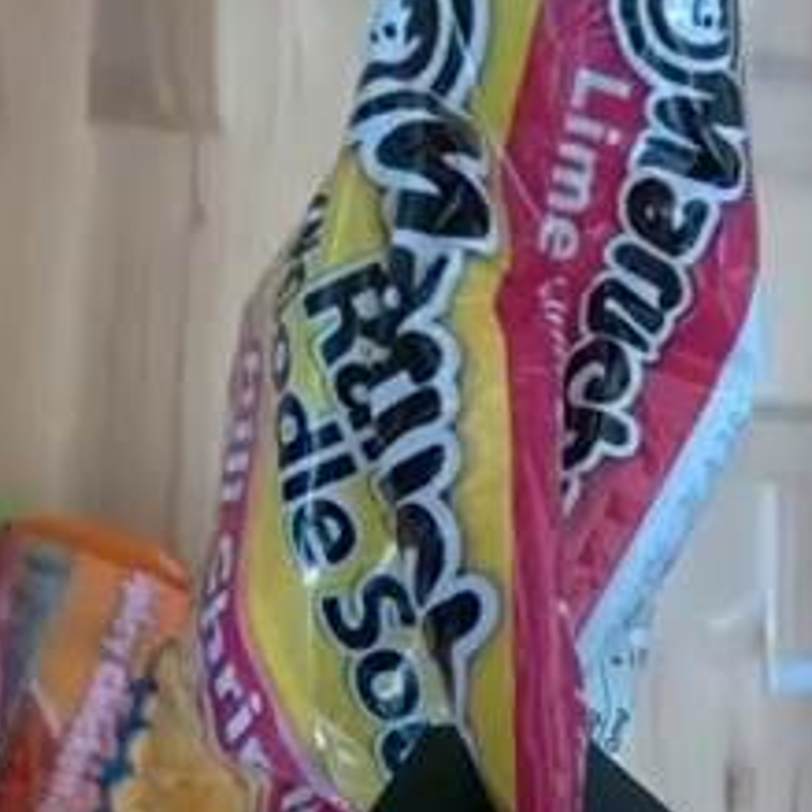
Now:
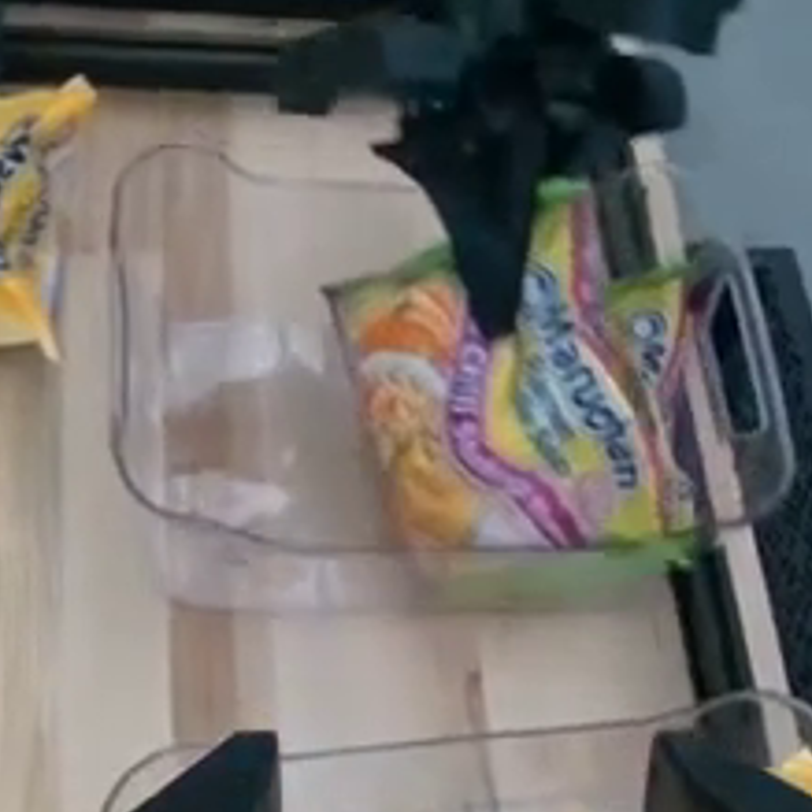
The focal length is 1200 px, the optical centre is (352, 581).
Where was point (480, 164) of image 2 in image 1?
out of view
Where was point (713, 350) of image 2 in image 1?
out of view
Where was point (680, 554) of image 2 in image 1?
out of view
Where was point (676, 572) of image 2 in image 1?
out of view
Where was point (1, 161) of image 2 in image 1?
out of view
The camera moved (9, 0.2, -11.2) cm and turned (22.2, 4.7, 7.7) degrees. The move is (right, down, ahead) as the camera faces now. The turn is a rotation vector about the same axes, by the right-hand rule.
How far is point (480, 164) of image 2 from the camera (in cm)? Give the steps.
In image 1: out of view, so can't triangulate
Estimated depth ≈ 41.7 cm
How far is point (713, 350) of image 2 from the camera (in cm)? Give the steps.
In image 1: out of view, so can't triangulate
Estimated depth ≈ 52.1 cm
